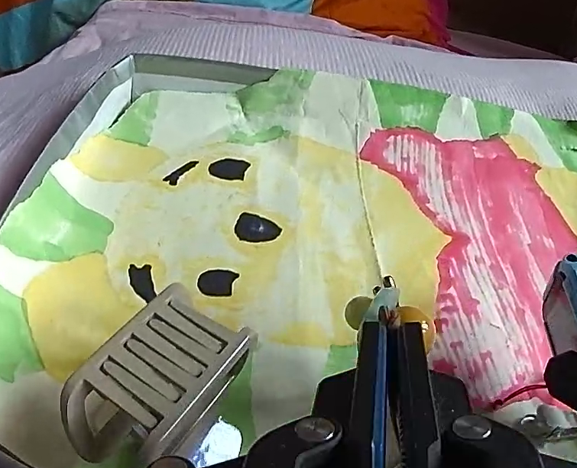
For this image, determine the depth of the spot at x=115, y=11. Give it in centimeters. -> 89.9 centimeters or so.
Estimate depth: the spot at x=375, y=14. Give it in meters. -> The spot at x=375, y=14 sits about 1.018 meters away.
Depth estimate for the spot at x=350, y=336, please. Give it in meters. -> About 0.193 meters from the camera.
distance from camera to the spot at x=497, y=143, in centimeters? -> 30.0 centimeters from the camera.
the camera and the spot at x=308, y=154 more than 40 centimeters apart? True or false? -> False
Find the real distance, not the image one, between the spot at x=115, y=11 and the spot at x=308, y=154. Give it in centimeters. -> Around 85.6 centimeters, point to point.
